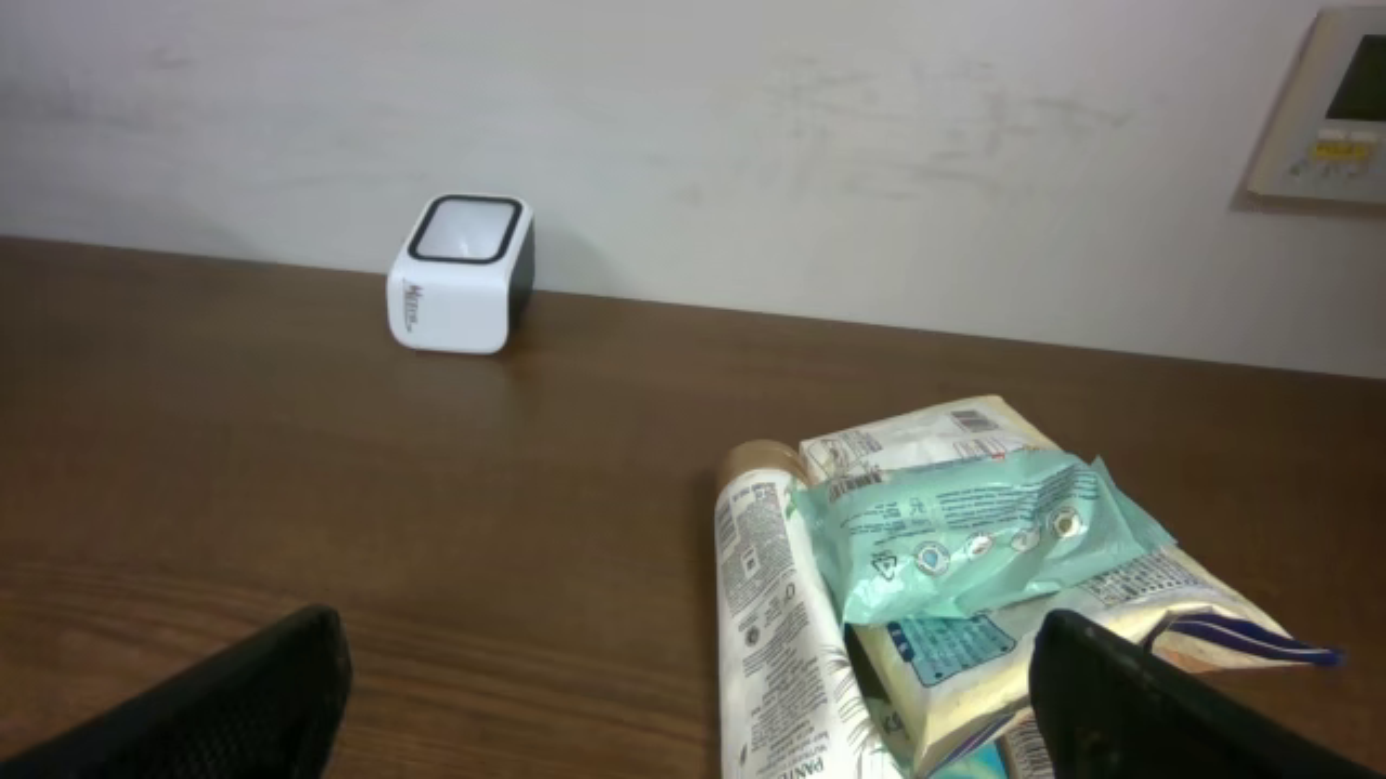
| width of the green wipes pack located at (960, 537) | 0.058 metres |
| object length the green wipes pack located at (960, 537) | 0.116 metres |
